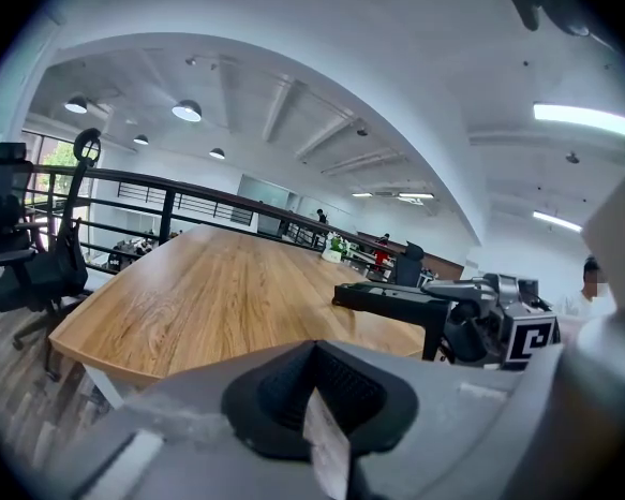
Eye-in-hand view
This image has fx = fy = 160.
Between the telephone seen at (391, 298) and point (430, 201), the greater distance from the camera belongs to point (430, 201).
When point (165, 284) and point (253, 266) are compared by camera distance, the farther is point (253, 266).
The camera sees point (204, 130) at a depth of 395cm.
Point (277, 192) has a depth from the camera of 587cm.
